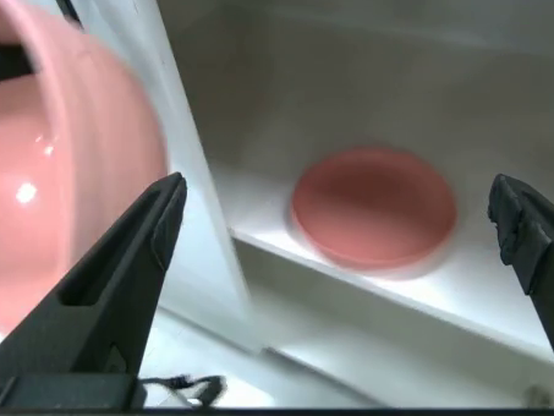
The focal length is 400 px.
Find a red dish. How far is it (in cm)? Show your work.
Pixel: (373, 208)
Endpoints: (290, 211), (456, 211)
Apparent size = 456 - 290 = 166 px
True size ≈ 16.0 cm
Depth = focal length * true size / apparent size = 400 * 16.0 / 166 = 38.6 cm
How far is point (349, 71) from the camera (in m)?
0.580
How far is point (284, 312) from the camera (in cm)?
64.4
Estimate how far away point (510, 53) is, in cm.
58.3
